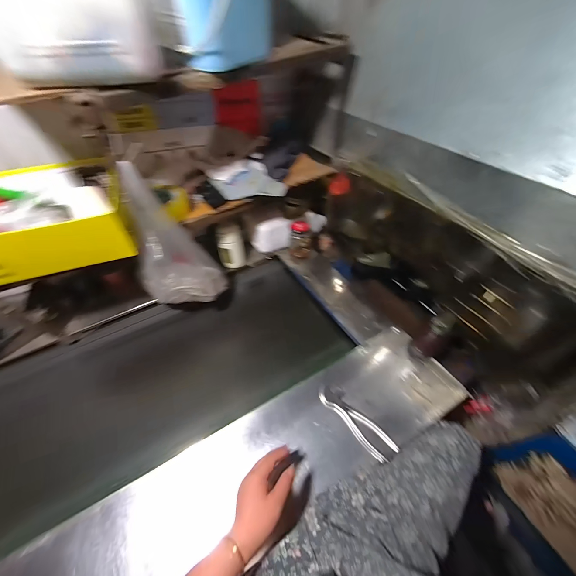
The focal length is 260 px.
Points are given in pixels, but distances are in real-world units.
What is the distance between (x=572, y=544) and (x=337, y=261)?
43.22 inches

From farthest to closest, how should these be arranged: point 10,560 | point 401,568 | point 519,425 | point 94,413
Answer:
1. point 519,425
2. point 94,413
3. point 10,560
4. point 401,568

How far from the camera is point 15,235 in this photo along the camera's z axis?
0.48 m

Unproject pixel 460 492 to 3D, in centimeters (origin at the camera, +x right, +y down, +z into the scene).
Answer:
(31.2, 37.1, 47.1)

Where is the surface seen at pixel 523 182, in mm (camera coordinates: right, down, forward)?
(397, -178, 437)

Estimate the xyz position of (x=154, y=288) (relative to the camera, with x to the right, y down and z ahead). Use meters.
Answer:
(-0.376, 0.001, 0.731)

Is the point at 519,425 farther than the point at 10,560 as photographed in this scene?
Yes

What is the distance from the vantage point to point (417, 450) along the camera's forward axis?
0.50 metres

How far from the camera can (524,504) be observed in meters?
0.85

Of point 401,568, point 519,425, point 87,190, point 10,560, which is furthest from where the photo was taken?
point 519,425

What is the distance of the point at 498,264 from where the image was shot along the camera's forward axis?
1.882 ft

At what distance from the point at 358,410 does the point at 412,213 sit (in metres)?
0.56

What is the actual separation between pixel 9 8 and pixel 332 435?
85.8 centimetres

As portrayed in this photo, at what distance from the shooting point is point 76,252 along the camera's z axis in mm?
553

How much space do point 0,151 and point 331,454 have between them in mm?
1032

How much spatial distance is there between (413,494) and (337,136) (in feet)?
2.88

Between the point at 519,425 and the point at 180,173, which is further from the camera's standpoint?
the point at 519,425

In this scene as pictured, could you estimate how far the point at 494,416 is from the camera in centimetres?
95.8

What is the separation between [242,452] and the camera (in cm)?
54.8

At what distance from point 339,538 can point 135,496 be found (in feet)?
1.24

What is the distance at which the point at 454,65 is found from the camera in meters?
0.53

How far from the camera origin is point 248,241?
100.6cm
